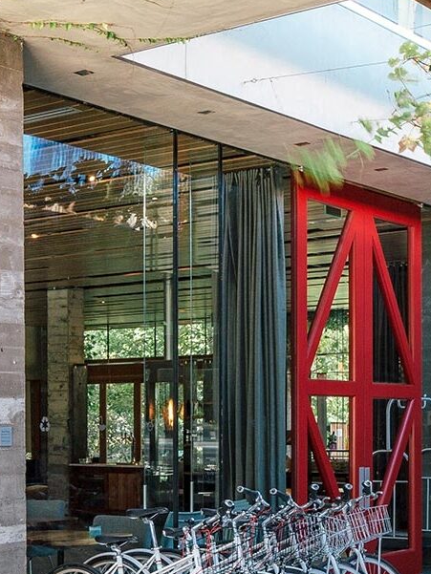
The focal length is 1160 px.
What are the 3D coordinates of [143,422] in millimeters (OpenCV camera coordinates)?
(-427, 809, 6875)

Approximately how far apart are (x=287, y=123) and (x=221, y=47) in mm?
900

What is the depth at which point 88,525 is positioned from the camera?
649 centimetres

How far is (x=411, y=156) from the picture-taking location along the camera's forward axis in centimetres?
813

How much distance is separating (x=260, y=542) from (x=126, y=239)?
2079 mm

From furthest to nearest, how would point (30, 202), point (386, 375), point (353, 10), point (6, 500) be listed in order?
point (386, 375) → point (353, 10) → point (30, 202) → point (6, 500)

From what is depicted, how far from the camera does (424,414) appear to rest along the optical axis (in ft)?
35.1

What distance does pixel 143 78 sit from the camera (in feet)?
20.2

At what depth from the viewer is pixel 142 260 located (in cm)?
701

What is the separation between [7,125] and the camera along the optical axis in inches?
220

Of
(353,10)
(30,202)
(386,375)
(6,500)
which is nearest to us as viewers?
(6,500)

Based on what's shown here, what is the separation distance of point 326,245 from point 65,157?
9.75ft

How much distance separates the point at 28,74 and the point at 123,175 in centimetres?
108

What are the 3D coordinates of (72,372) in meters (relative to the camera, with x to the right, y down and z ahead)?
(-0.81, 0.48, 6.51)

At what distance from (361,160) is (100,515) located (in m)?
3.18

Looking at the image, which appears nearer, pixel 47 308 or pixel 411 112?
pixel 47 308

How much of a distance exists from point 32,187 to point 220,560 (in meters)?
2.28

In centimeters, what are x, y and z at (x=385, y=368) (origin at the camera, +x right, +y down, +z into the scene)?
(140, 67, 956)

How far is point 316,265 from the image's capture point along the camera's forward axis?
8.85 metres

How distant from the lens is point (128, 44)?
5.60 metres

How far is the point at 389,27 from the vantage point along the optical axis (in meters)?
8.09

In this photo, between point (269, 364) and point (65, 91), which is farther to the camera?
point (269, 364)

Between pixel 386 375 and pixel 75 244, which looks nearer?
pixel 75 244
